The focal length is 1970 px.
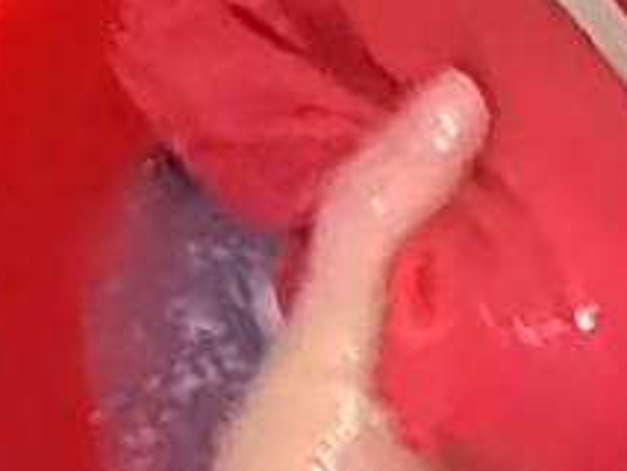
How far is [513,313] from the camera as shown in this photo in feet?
1.136

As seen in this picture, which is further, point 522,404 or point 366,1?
point 366,1

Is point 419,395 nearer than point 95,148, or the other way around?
point 419,395

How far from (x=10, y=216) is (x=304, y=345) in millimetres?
155

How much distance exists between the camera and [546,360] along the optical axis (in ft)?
1.149

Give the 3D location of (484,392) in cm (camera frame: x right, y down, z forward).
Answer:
(3.1, 2.8, 35.4)

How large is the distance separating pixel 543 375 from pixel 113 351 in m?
0.257

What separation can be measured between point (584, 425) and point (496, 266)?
0.118ft

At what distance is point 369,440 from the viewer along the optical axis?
1.212 feet

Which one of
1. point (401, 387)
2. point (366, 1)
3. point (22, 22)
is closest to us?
point (401, 387)

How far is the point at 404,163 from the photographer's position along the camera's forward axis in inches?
14.03

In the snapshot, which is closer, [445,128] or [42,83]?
[445,128]

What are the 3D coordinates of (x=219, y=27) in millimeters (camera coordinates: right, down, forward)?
(-19, -42, 408)

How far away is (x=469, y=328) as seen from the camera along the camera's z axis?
0.347 m

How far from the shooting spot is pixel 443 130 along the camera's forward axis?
0.355m

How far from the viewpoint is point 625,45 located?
1.222 feet

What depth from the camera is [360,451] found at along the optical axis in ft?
1.213

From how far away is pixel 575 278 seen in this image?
0.345 m

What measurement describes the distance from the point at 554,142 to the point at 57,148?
0.188 m

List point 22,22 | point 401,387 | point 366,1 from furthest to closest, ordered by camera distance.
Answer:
1. point 22,22
2. point 366,1
3. point 401,387

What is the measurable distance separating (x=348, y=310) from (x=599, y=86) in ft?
0.203

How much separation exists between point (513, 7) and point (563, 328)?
0.069 m

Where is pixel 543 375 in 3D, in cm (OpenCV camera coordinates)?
(4.1, 2.5, 35.1)
